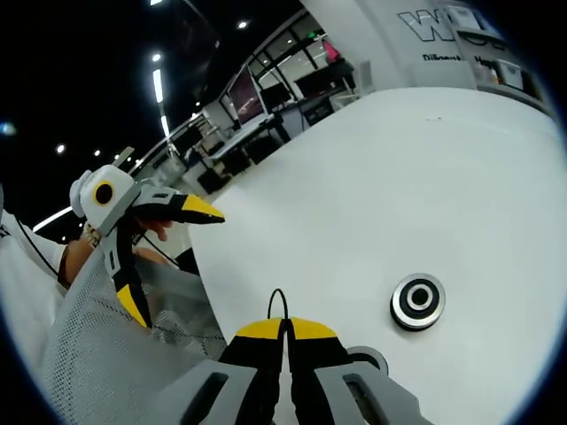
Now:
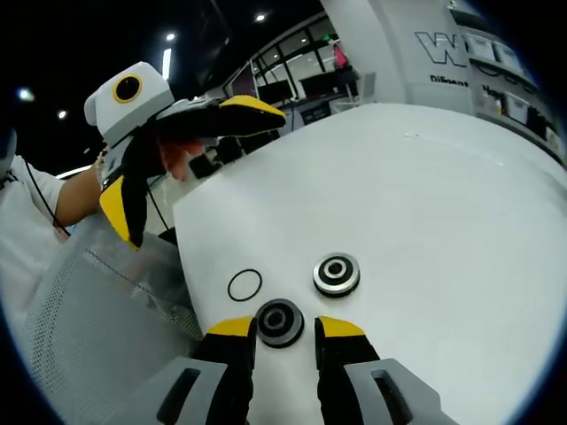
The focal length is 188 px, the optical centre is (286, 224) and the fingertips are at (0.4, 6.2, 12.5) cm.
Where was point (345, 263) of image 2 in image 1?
[430, 289]
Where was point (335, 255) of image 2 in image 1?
[415, 277]
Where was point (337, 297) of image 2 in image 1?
[421, 328]
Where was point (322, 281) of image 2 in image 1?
[404, 313]
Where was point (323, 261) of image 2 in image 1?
[403, 287]
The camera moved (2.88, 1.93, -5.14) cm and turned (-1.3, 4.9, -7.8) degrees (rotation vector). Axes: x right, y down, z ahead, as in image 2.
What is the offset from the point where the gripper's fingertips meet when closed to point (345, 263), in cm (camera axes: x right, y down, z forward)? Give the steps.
In image 1: (430, 289)
Lens distortion: too large to triangulate
Depth ≈ 15.6 cm
Right of the camera ≈ 5.1 cm
Down from the camera ≈ 3.4 cm
From the fingertips = (right, down, depth) - fingertips = (5.1, 3.4, 15.6) - (0.4, 6.2, 12.5) = (4.7, -2.8, 3.1) cm
Would the fingertips close on that exact spot? no
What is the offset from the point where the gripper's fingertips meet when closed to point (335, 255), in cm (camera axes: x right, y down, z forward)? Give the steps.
In image 1: (415, 277)
Lens distortion: too large to triangulate
Depth ≈ 16.9 cm
Right of the camera ≈ 4.6 cm
Down from the camera ≈ 2.9 cm
From the fingertips = (right, down, depth) - fingertips = (4.6, 2.9, 16.9) - (0.4, 6.2, 12.5) = (4.2, -3.3, 4.4) cm
Would the fingertips close on that exact spot? no
